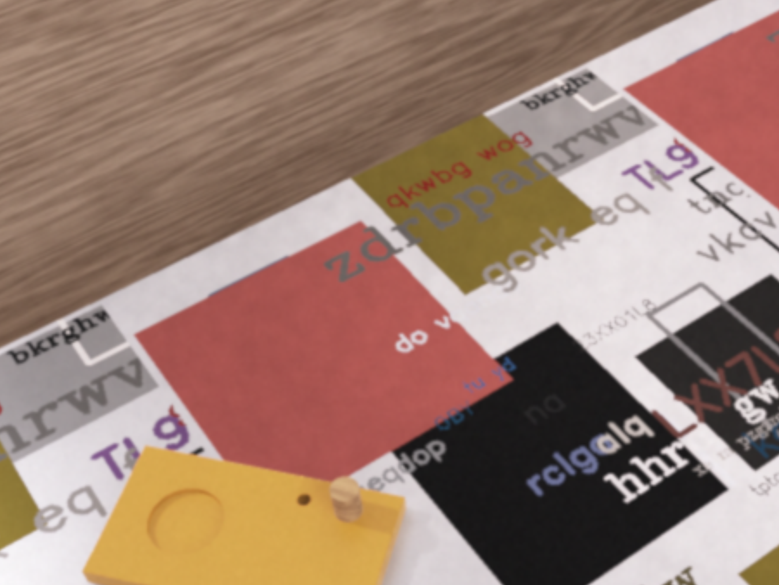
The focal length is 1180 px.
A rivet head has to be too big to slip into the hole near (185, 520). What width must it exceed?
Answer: 4 centimetres
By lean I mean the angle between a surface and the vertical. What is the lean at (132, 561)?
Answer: 90 deg
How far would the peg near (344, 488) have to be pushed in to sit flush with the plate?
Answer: 2 centimetres
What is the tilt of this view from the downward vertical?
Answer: 43 deg
